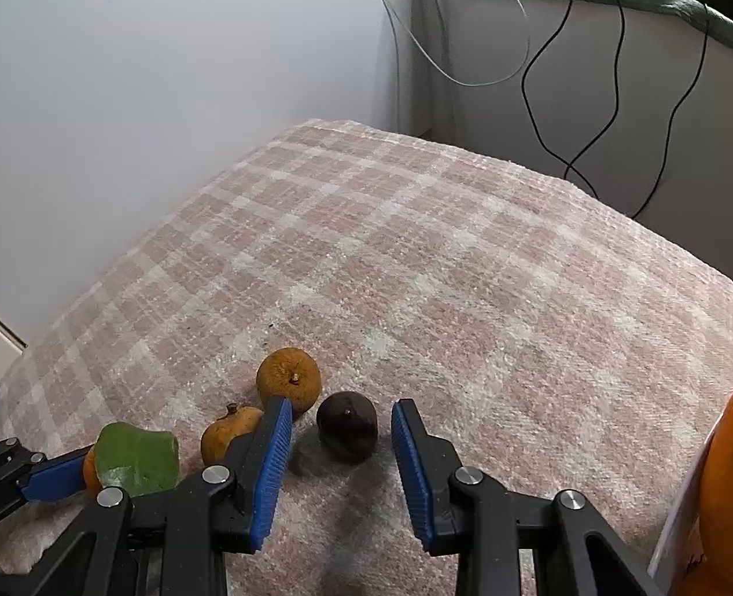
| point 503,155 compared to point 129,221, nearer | point 129,221 |
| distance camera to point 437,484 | 0.074m |
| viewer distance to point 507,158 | 0.482m |
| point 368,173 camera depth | 0.235m |
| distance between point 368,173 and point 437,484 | 0.206m |
